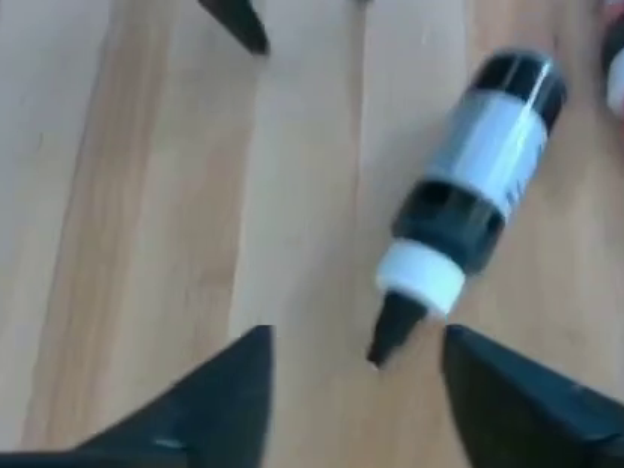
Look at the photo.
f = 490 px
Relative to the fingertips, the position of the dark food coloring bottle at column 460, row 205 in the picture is higher.
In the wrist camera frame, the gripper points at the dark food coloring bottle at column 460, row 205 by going up.
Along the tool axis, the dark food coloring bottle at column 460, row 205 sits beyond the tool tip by 2.2 inches.
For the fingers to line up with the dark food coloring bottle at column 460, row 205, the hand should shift 1.3 inches right.
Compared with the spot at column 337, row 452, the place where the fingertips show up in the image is higher.
